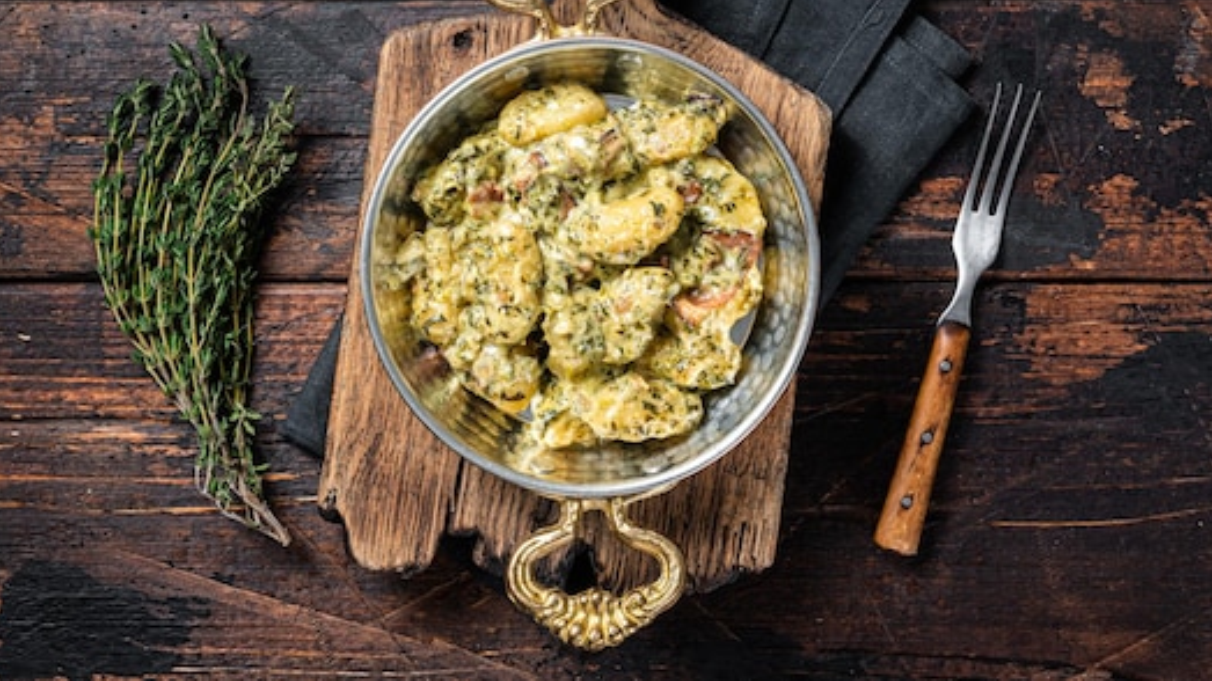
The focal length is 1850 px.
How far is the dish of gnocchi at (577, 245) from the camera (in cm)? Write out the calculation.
Edges: (388, 266), (766, 266)
True span ≈ 14.6 cm
Span in pixels = 766 - 388 = 378 px
Depth = focal length · true span / span in pixels = 1850 · 14.6 / 378 = 71.5 cm
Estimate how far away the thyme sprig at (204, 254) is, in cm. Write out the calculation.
Edges: (210, 27), (204, 495)
True span ≈ 20.3 cm
Span in pixels = √((210 - 204)² + (495 - 27)²) = 468 px
Depth = focal length · true span / span in pixels = 1850 · 20.3 / 468 = 80.2 cm
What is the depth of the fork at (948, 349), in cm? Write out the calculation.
Edges: (1019, 85), (891, 552)
True span ≈ 21.2 cm
Span in pixels = √((1019 - 891)² + (552 - 85)²) = 484 px
Depth = focal length · true span / span in pixels = 1850 · 21.2 / 484 = 81.0 cm
